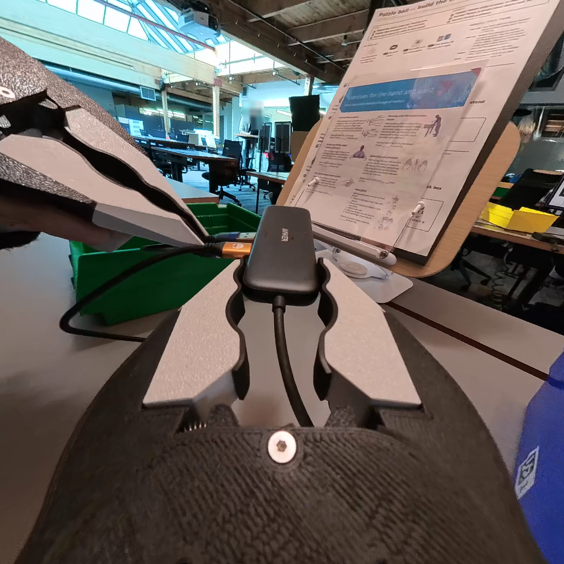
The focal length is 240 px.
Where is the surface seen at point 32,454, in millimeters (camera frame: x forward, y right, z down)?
(175, -184, 127)

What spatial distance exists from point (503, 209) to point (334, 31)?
6012mm

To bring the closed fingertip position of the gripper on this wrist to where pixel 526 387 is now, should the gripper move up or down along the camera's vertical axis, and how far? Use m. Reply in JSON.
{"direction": "down", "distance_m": 0.144}

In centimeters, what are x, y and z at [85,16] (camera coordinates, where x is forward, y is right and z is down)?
(462.2, -384.7, -519.6)

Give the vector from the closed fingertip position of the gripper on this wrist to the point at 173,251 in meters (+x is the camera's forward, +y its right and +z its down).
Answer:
(0.009, -0.074, -0.007)

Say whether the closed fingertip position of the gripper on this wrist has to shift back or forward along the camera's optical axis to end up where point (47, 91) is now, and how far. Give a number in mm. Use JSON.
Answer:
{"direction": "back", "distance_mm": 21}

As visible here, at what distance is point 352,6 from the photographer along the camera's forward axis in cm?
439.9

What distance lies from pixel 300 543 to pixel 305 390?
22.7 cm

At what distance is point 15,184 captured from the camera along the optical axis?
0.102 metres

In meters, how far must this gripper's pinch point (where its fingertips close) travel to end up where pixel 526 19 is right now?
0.507

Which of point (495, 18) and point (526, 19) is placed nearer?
point (526, 19)

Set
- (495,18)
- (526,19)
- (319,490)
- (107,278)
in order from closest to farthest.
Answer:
(319,490) < (107,278) < (526,19) < (495,18)

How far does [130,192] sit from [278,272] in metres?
0.099

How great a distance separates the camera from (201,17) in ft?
12.790

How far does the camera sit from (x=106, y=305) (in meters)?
0.276

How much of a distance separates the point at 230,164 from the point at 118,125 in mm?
3945

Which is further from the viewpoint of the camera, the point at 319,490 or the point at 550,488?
the point at 550,488

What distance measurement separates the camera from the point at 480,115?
322mm

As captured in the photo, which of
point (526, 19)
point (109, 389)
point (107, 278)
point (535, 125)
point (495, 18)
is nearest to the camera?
point (109, 389)

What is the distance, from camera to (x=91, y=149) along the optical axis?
0.442 ft

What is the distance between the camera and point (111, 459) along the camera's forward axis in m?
0.051

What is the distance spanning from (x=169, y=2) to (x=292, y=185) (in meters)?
5.974

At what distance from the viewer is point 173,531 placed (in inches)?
1.54

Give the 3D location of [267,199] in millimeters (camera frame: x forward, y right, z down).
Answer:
(4928, -303, -1716)

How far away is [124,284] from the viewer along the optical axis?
27.5cm

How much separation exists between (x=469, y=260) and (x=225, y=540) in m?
3.684

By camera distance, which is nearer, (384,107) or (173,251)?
(173,251)
